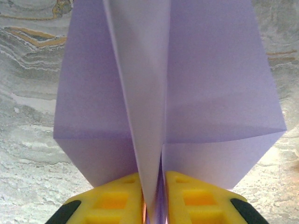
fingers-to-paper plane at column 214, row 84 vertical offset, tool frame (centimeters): 4 up
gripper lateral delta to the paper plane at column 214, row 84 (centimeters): 3 right
